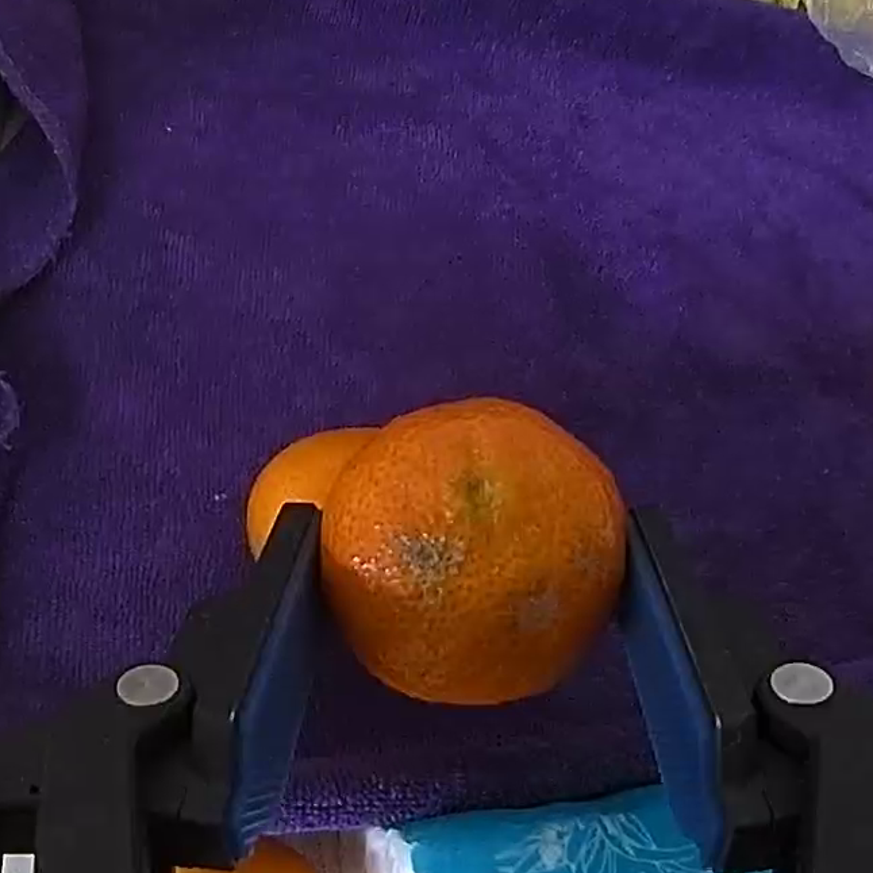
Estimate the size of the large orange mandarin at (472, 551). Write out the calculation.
True size ≈ 4.0 cm
Endpoints: (472, 400), (472, 704)
Size in the image = 704 - 400 = 304 px
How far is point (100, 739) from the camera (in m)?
0.064
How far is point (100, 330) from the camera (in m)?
0.165
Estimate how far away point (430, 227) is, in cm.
20.2
